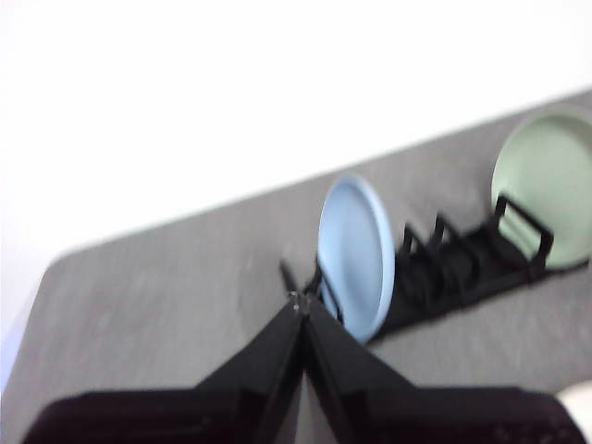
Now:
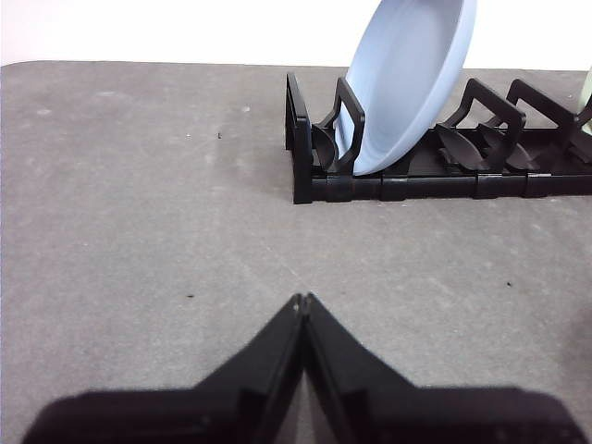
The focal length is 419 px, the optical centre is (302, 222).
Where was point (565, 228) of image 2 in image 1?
[493, 339]
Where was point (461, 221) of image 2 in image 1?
[423, 352]
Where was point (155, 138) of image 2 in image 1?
[196, 323]
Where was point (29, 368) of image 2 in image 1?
out of view
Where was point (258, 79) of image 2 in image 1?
[248, 221]
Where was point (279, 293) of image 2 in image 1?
out of view
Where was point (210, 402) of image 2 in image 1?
on the gripper
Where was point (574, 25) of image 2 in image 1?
[486, 96]
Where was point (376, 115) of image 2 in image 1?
[348, 280]
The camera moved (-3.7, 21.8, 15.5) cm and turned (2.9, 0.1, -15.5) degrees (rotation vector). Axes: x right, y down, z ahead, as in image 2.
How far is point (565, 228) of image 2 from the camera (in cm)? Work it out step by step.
Match in image 1: (493, 339)
Lens distortion: small
With the camera's turn undone = (493, 339) rotated by (-2.9, -0.1, 15.5) degrees = (454, 410)
Disparity in y = 410 − 228 = 182 px
Pixels from centre = 410 − 222 = 188 px
Depth = (focal length × move down − pixels from centre × move ahead) / disparity = (419 × 21.8 − 188 × 15.5) / 182 = (9134.2 − 2914) / 182 = 6220.2 / 182 = 34.2 cm
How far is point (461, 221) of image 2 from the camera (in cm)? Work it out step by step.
Match in image 1: (423, 352)
Lens distortion: small
With the camera's turn undone = (423, 352) rotated by (-2.9, -0.1, 15.5) degrees = (382, 404)
Disparity in y = 404 − 221 = 183 px
Pixels from centre = 404 − 222 = 182 px
Depth = (focal length × move down − pixels from centre × move ahead) / disparity = (419 × 21.8 − 182 × 15.5) / 183 = (9134.2 − 2821) / 183 = 6313.2 / 183 = 34.5 cm
